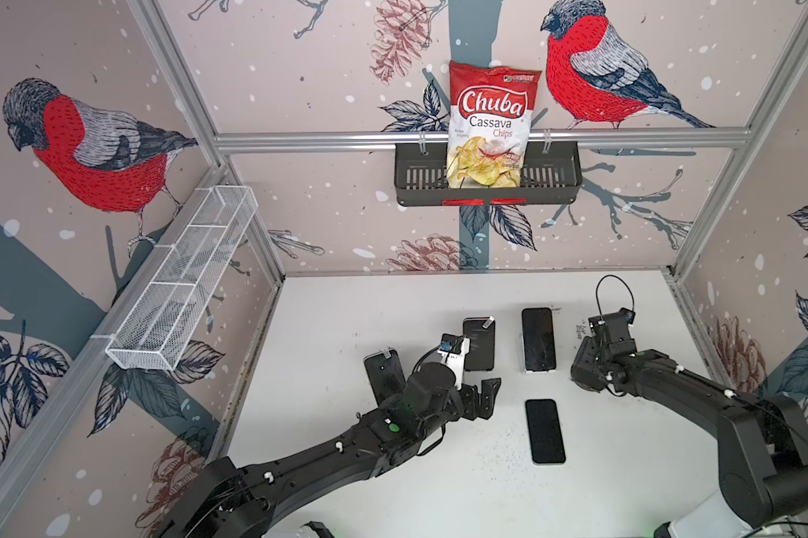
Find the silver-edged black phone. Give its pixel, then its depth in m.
(537, 322), 0.975 m
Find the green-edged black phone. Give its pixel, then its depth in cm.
(547, 441), 90.8 cm
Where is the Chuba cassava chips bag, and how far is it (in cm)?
(488, 106), 84.2 cm
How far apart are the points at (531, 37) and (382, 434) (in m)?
0.79
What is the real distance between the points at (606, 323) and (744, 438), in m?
0.31
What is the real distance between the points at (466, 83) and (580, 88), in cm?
25.4
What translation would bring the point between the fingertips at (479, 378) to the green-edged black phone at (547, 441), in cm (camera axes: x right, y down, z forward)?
15.1, 15.1, 9.0
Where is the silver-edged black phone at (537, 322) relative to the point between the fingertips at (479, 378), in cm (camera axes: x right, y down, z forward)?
14.4, -10.3, 15.8
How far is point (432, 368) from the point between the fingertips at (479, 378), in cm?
19.9
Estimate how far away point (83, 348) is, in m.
0.62
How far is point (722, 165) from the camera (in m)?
1.01
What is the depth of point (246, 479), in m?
0.45
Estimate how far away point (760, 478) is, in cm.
45.6
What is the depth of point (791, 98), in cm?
85.9
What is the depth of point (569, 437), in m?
0.91
